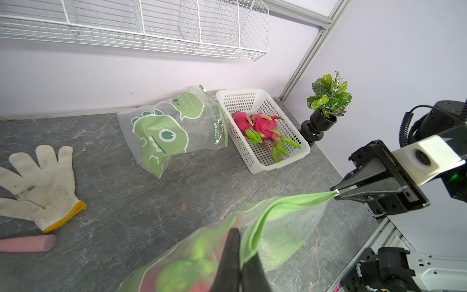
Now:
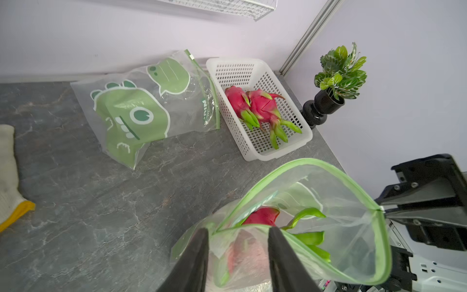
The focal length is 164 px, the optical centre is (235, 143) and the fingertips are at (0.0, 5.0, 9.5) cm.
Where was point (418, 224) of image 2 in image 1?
[372, 199]
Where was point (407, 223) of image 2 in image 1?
[365, 201]
